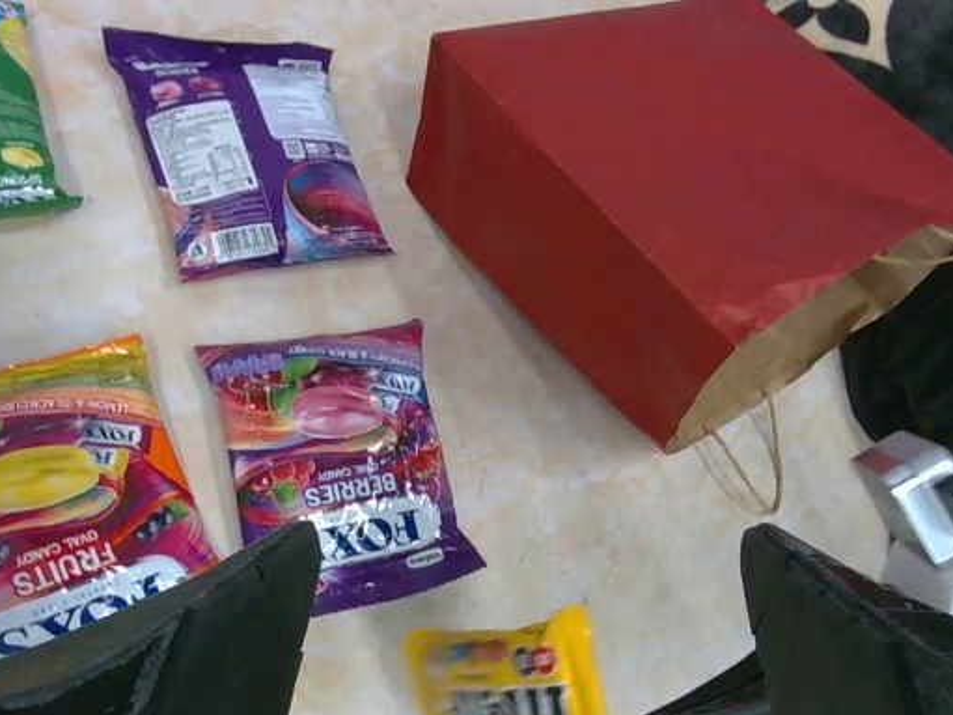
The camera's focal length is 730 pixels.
<question>Which side of the frame should the arm head for if it wants to touch the purple packet @ (245, 144): right or left?</question>
<answer>left</answer>
<question>After spinning the image half a turn, is the red paper bag @ (672, 182) on the left-hand side?</question>
<answer>yes</answer>
